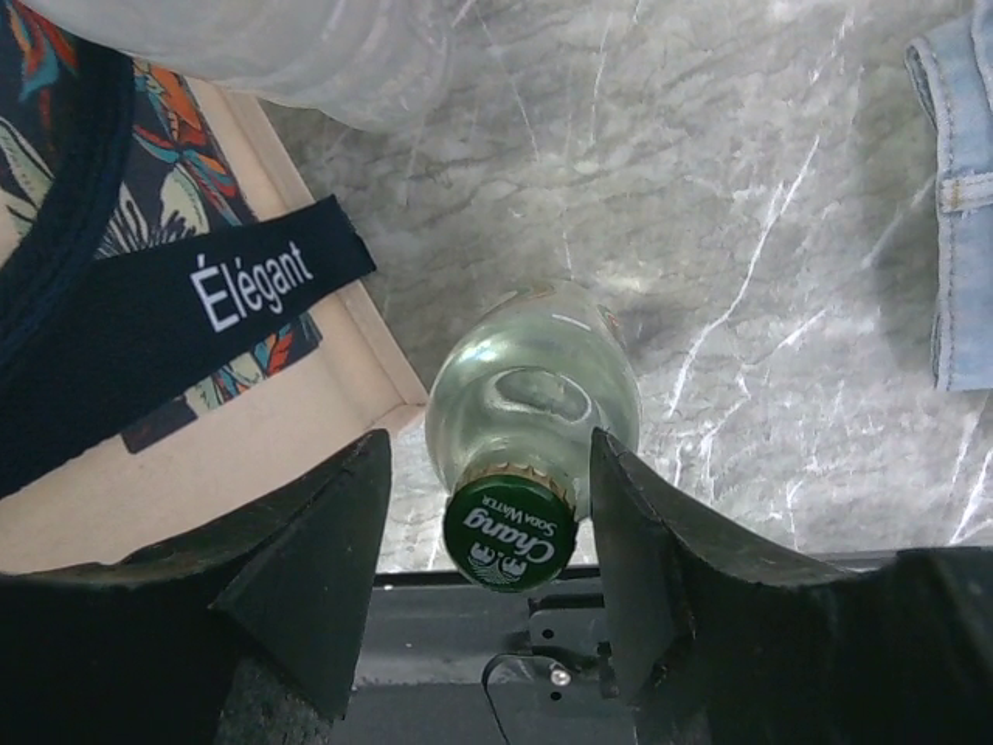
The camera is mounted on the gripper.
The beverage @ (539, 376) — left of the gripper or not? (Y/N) N
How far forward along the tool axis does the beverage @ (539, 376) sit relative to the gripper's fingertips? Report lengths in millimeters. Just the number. 19
